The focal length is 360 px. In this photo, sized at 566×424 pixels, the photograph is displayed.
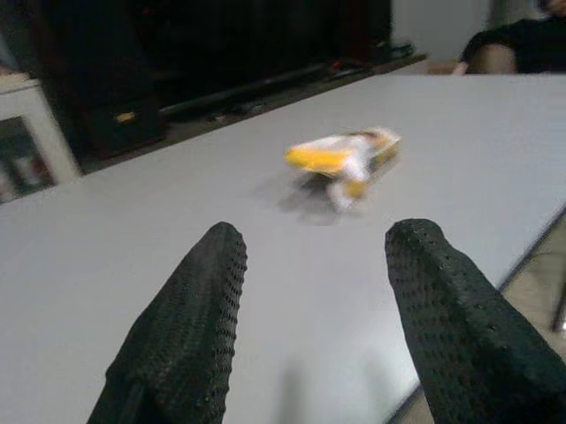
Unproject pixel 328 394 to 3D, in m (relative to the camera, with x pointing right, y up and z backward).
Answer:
(0.026, -0.112, -0.221)

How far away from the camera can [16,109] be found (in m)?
0.965

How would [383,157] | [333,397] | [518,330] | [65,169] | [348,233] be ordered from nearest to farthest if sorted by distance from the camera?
[518,330]
[333,397]
[348,233]
[383,157]
[65,169]

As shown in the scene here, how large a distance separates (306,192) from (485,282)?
1.341 feet

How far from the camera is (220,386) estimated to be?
7.1 centimetres

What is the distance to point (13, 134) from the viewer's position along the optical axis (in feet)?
3.325

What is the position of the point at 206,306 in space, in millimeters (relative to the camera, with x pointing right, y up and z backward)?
(-15, -17, -66)

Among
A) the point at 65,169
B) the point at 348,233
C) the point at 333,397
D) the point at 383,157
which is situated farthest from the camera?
the point at 65,169

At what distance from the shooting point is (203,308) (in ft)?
0.216

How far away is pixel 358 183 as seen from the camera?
0.405 meters

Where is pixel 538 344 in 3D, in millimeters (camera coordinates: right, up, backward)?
(40, -21, -56)

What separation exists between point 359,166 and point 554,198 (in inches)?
8.00

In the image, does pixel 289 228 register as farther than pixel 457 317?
Yes

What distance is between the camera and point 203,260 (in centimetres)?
7.9

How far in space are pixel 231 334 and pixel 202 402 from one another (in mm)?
20

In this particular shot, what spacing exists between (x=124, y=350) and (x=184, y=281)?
0.016m

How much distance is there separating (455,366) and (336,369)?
187mm

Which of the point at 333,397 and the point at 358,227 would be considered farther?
the point at 358,227

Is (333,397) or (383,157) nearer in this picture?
(333,397)

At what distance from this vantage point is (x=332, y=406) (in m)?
0.214

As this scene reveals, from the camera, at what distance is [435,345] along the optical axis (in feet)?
0.235

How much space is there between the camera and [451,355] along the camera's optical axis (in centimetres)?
6.5
